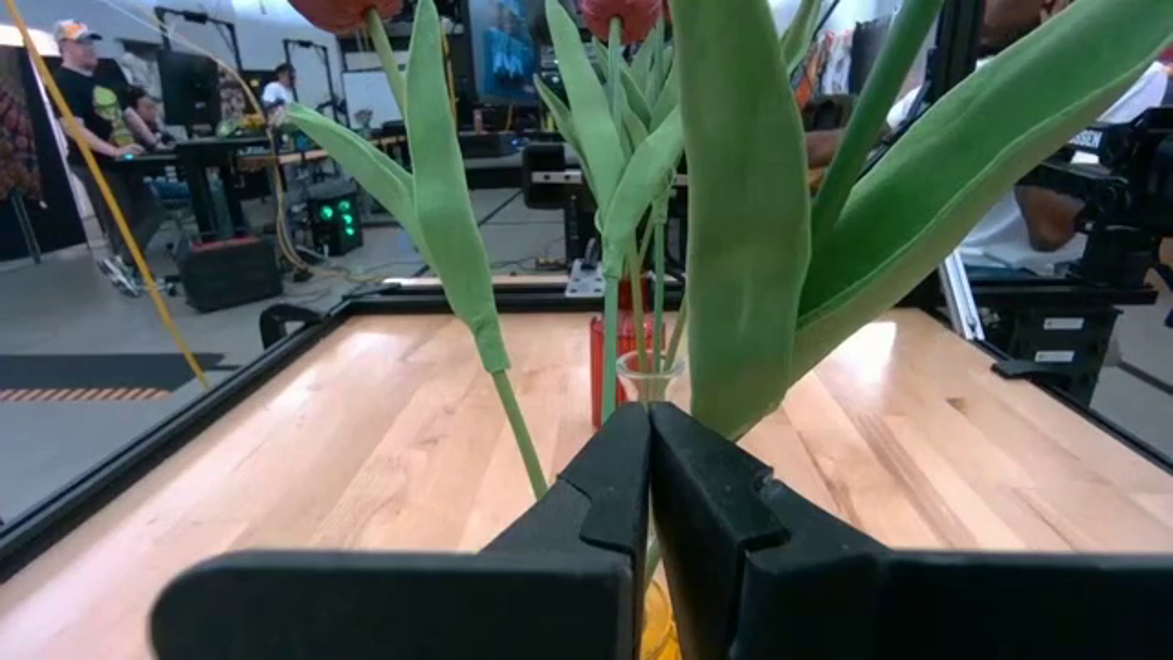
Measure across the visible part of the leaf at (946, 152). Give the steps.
True span ≈ 2.2 cm
Endpoints: (918, 122), (992, 202)
Apparent span = √((992 - 918)² + (202 - 122)²) = 109 px
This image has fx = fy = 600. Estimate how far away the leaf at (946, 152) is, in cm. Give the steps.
Distance = focal length × true span / apparent span = 600 × 2.2 / 109 = 12.1 cm
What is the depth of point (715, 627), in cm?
7.1
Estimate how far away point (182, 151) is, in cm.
391.5
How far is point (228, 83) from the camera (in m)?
4.232
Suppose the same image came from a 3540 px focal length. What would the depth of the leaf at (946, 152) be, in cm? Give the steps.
Distance = focal length × true span / apparent span = 3540 × 2.2 / 109 = 71.4 cm
